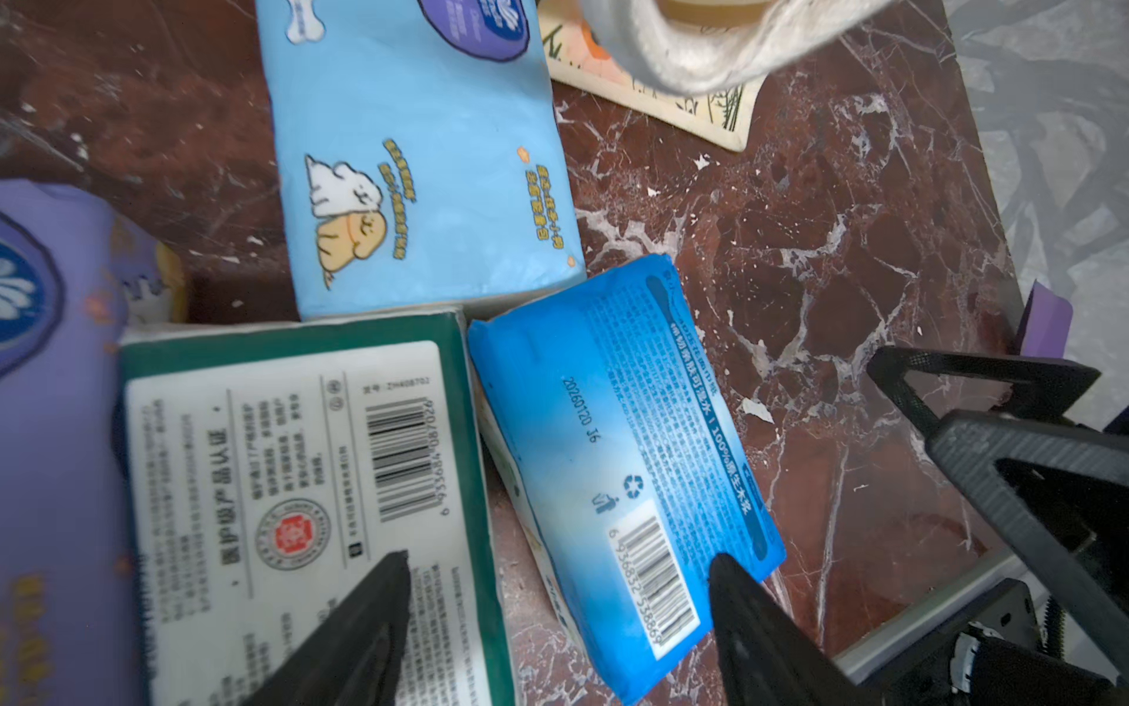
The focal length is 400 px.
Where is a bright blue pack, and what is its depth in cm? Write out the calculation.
Location: (611, 428)
Endpoints: (556, 293), (694, 646)
Size in pixels = √((694 - 556)² + (646 - 293)²) = 379 px
True size ≈ 12.5 cm
Distance = focal length × true size / size in pixels = 400 × 12.5 / 379 = 13.2 cm
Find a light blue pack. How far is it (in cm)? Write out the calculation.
Location: (415, 153)
Endpoints: (279, 170), (558, 133)
Size in pixels = √((558 - 279)² + (170 - 133)²) = 281 px
True size ≈ 9.9 cm
Distance = focal length × true size / size in pixels = 400 × 9.9 / 281 = 14.1 cm
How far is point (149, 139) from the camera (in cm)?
15.5
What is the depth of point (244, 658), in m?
0.100
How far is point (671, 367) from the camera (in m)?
0.146
